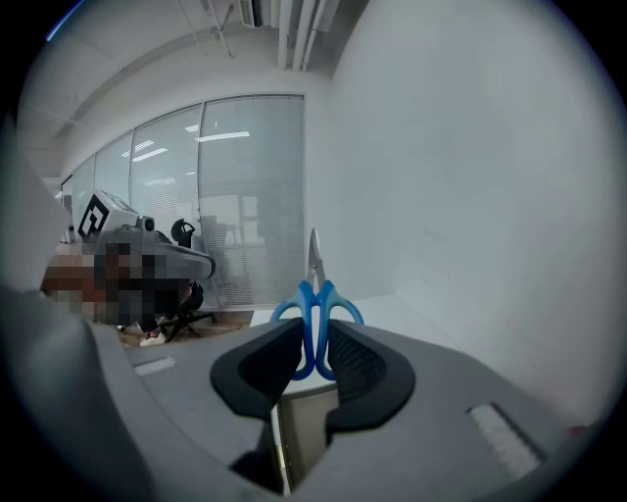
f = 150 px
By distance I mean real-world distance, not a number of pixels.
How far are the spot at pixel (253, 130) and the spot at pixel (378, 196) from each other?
133 centimeters
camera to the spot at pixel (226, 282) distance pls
150 centimeters
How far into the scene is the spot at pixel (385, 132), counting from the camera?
54 centimeters
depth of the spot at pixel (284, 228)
144 centimeters
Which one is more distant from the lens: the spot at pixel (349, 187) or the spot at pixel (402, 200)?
the spot at pixel (349, 187)
